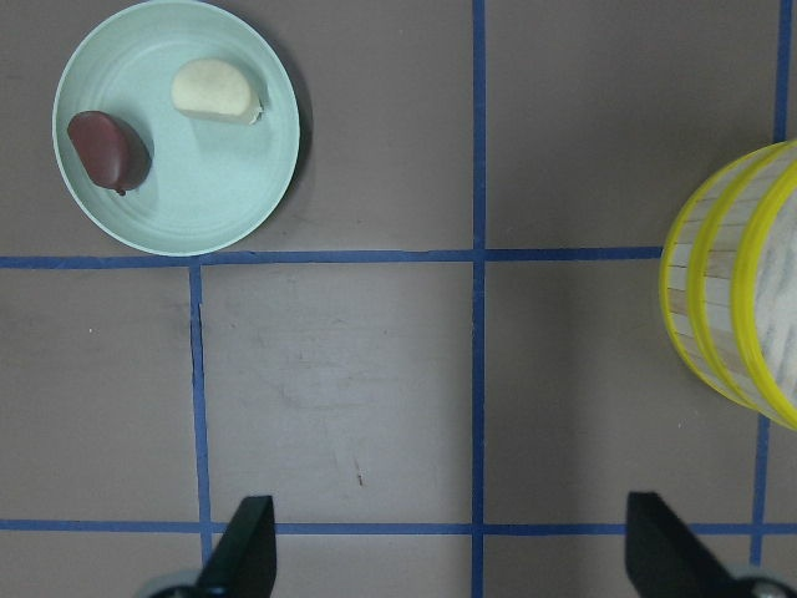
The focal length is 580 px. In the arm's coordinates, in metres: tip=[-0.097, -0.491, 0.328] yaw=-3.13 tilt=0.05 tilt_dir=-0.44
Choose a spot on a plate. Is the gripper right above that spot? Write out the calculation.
Plate: pixel (219, 175)
Going straight down, the gripper lands at: (432, 335)
Offset right in the image ≈ -0.176 m
Offset up in the image ≈ 0.137 m
Image right, in the arm's axes = (cos(yaw), sin(yaw)) = (cos(-3.13), sin(-3.13)) = (-1.000, -0.012)
Image up, in the arm's axes = (-sin(yaw), cos(yaw)) = (0.012, -1.000)
Move = offset right · image right + offset up · image up = -0.176 · (-1.000, -0.012) + 0.137 · (0.012, -1.000) = (0.178, -0.135) m
New position = tip + move = (-0.097, -0.491) + (0.178, -0.135) = (0.081, -0.626) m
Length of the move = √(0.178² + (-0.135)²) = 0.223 m
Lined up (within 0.02 m)? 0.223 ≥ 0.02, so no
